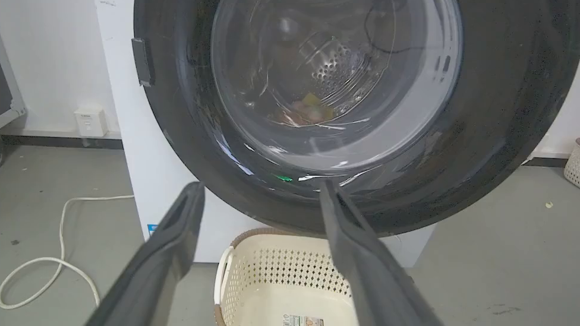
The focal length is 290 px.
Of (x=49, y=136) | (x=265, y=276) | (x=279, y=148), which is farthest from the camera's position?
(x=49, y=136)

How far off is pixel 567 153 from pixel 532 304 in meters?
0.886

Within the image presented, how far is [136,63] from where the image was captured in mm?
376

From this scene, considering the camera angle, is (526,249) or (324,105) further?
(526,249)

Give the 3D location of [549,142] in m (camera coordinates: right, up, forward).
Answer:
(1.039, 0.081, 1.208)

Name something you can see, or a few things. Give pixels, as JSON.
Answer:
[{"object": "door", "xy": [510, 113]}]

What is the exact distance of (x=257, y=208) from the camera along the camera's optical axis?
48.2 cm

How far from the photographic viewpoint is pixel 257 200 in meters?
0.487

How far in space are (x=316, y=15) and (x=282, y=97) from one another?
13.1 centimetres

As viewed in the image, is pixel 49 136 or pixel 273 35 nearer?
pixel 273 35

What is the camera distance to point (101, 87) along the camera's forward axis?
955mm

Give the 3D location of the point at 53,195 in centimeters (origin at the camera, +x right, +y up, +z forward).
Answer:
(-72.7, -10.0, 82.3)

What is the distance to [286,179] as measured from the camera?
48.8cm

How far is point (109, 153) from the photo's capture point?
3.426ft

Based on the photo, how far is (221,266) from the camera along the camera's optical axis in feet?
1.524

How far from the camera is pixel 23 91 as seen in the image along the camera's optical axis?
3.070 ft

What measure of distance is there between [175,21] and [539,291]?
37.91 inches

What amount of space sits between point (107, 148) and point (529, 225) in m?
1.474
